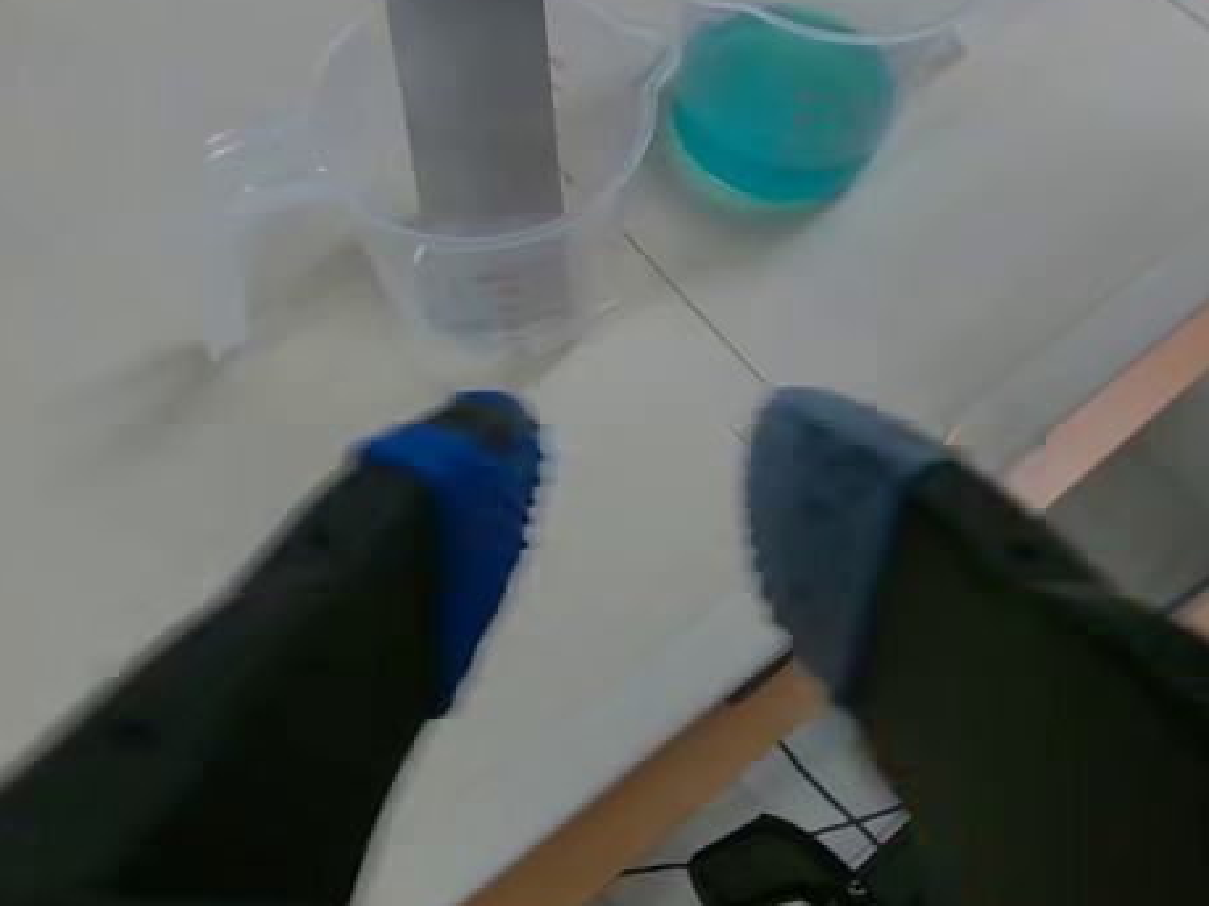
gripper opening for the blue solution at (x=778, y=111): 72 millimeters.
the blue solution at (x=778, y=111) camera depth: 331 millimeters.
